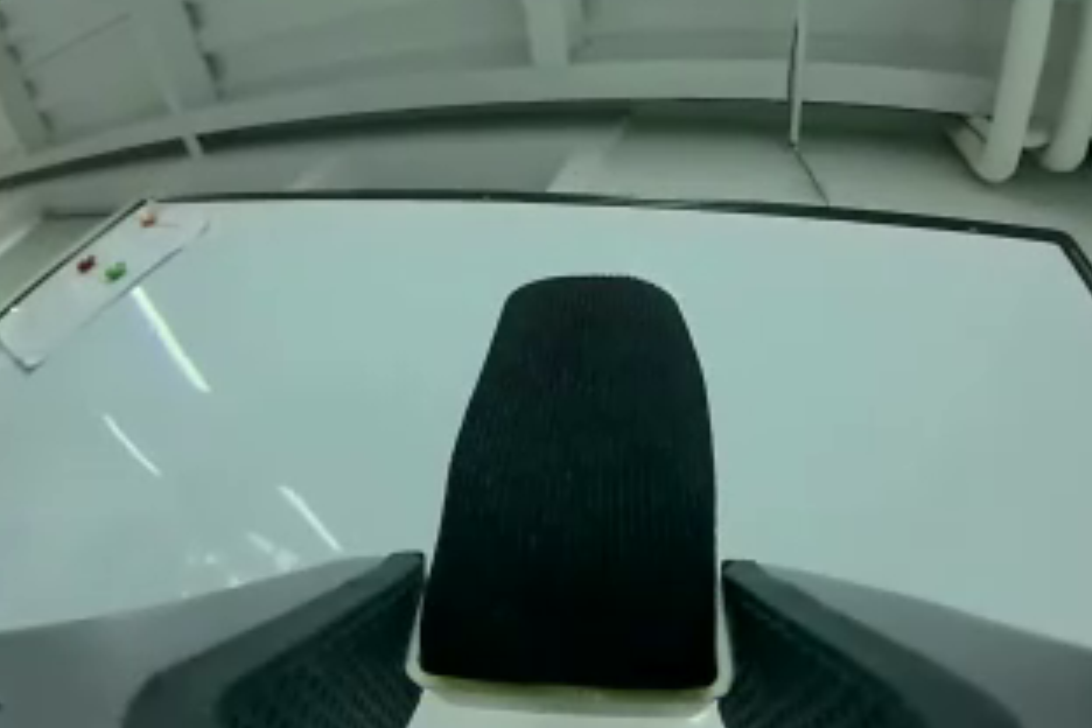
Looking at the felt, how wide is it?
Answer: 5.5 centimetres
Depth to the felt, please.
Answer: 10.6 centimetres
